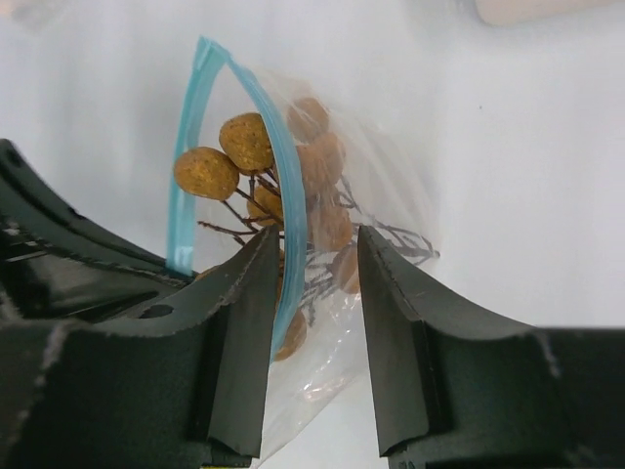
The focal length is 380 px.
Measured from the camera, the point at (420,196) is 31 centimetres away.
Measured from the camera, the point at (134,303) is 19 centimetres away.
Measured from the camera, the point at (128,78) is 33 centimetres away.
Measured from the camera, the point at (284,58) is 33 centimetres away.
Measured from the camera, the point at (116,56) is 33 centimetres away.
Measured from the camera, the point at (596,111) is 32 centimetres away.
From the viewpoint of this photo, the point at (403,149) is 31 centimetres away.
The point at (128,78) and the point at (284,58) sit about 13 centimetres from each other.
